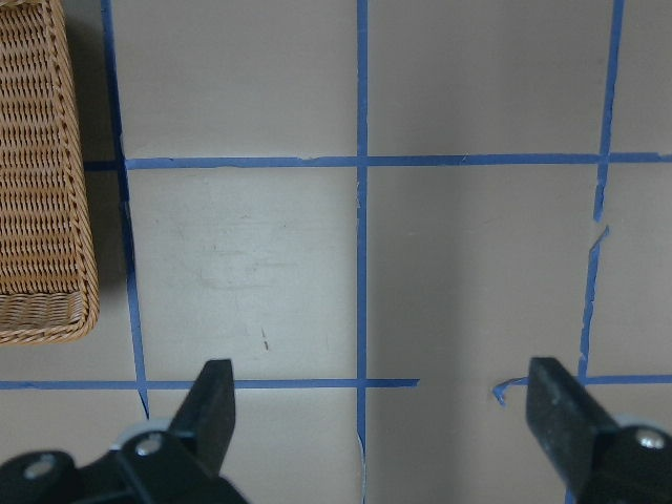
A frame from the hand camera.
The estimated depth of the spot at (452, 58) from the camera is 465 mm.
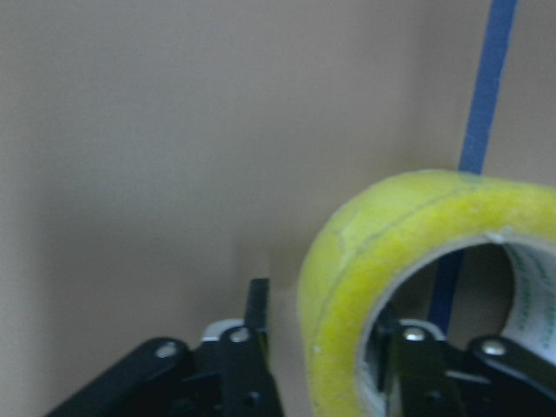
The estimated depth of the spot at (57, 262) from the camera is 164 mm.
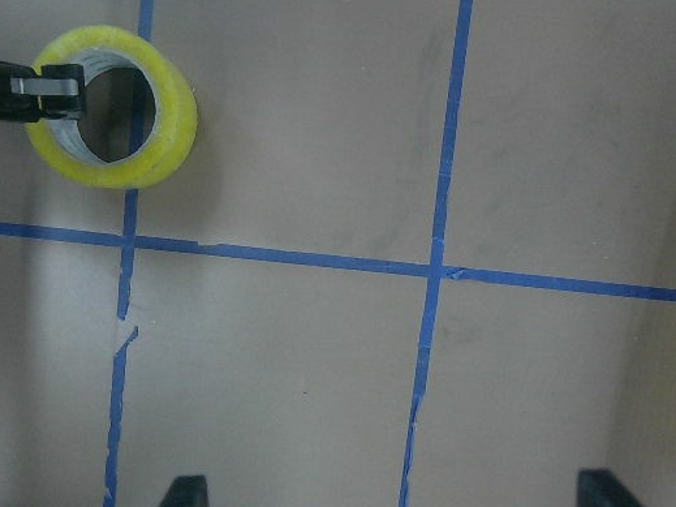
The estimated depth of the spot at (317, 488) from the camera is 498 mm.
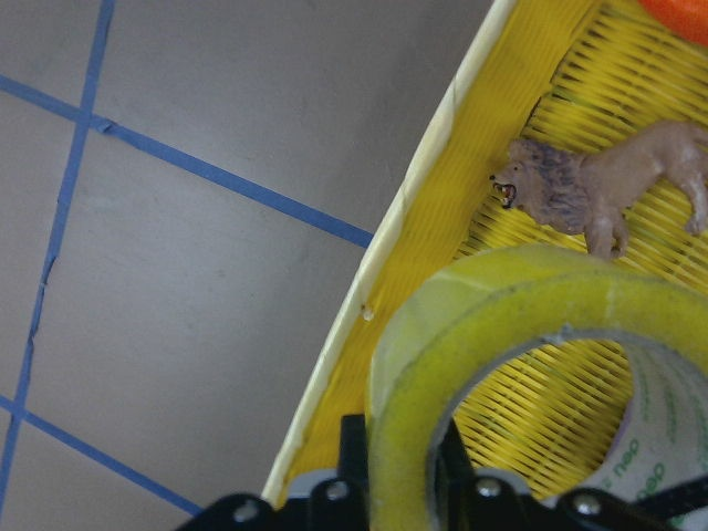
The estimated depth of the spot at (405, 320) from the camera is 160 mm.
